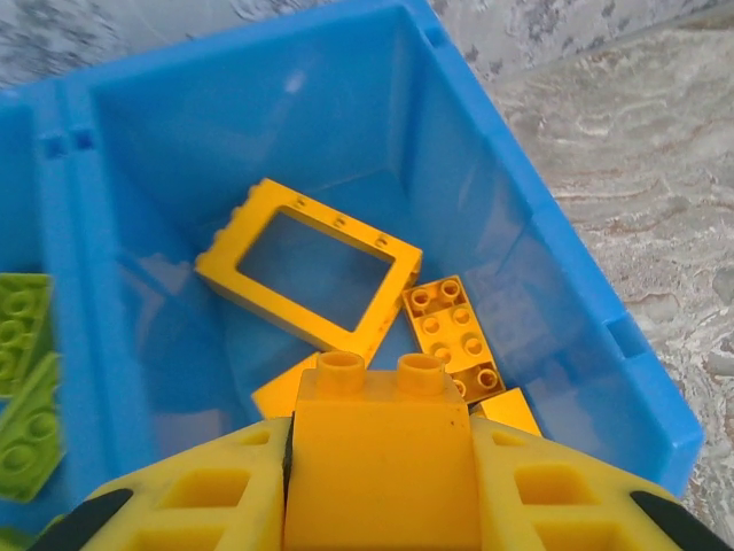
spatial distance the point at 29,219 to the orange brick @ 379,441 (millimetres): 227
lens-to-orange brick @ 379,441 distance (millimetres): 72
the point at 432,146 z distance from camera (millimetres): 212
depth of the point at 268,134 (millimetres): 228
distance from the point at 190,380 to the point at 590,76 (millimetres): 331
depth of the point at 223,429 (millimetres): 188
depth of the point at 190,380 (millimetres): 171
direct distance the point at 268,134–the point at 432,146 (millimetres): 83
